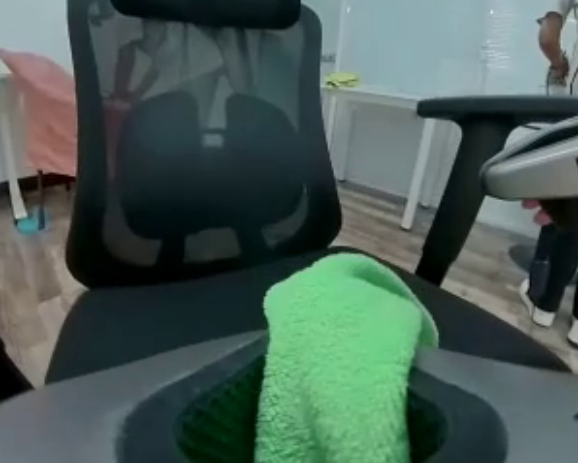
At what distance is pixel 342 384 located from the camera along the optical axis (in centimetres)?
8.9

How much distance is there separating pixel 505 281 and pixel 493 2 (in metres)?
1.670

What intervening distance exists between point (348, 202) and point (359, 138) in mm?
533

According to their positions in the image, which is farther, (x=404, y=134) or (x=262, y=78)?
(x=404, y=134)

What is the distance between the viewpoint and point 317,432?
0.279ft

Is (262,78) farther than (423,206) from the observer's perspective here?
No

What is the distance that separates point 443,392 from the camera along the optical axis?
7.1cm

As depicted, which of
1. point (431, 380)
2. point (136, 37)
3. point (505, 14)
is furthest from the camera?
point (505, 14)

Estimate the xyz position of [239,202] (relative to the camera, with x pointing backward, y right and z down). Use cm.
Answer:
(-48.9, -8.4, -4.8)

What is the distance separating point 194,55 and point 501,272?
150.2cm

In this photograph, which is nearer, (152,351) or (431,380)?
(431,380)

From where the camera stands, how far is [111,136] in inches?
15.11

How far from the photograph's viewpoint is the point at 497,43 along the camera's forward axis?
1329mm

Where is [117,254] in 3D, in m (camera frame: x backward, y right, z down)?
(-0.412, -0.257, 0.039)

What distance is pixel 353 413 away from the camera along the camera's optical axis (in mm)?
83

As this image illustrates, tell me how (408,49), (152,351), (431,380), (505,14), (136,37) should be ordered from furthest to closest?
(408,49) > (505,14) > (136,37) > (152,351) > (431,380)

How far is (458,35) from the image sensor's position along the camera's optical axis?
4.816 feet

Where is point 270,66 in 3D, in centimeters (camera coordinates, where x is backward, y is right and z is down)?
(-49.2, -3.8, -30.6)

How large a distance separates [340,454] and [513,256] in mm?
1711

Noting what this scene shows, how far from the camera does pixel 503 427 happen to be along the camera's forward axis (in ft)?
0.157

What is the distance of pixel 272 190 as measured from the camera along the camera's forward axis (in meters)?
0.508

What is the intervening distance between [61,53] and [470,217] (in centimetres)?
237.2

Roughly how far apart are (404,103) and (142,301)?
1.419m
